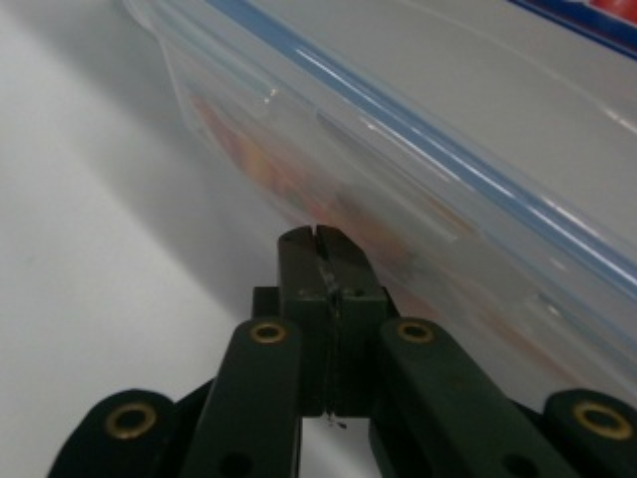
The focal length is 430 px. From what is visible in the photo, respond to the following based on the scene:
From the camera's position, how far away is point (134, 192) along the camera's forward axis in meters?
0.16

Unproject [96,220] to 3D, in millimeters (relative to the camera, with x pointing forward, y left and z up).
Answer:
(150, 81, 7)

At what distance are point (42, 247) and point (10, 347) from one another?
0.04 metres

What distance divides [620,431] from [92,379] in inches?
4.97

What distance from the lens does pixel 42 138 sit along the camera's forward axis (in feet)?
0.55

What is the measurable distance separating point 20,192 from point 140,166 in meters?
0.05

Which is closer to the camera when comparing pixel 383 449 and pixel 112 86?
pixel 383 449

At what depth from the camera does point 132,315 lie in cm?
13.5

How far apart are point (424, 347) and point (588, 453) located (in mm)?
23

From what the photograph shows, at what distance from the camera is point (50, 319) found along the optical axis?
0.13 m

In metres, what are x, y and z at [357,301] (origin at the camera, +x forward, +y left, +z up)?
(0.079, -0.007, -0.011)

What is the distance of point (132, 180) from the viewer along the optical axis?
0.16 meters

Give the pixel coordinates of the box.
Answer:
(472, 170)

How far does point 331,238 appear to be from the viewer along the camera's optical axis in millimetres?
107

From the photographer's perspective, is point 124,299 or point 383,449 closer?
point 383,449

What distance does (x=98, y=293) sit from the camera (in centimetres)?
13.7

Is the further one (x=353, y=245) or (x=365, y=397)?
(x=353, y=245)

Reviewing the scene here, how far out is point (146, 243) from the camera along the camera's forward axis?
0.483 ft
